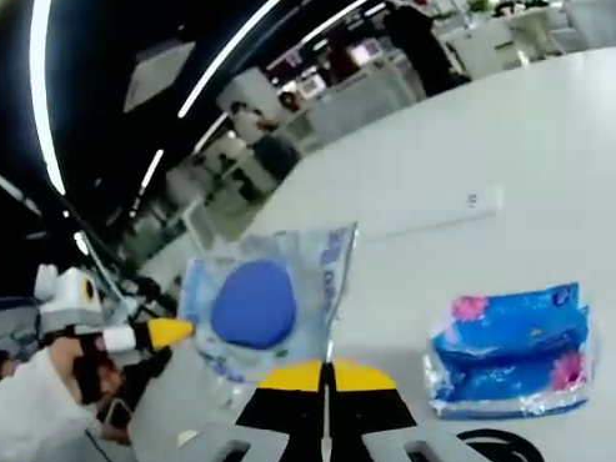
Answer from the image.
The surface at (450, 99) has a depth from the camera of sixty centimetres.
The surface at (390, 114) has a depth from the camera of eighty-nine centimetres.
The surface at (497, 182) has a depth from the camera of twenty-eight centimetres.
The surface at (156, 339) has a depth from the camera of twenty-two centimetres.
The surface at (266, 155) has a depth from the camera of three hundred sixty-nine centimetres.
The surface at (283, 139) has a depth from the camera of three hundred forty-three centimetres.
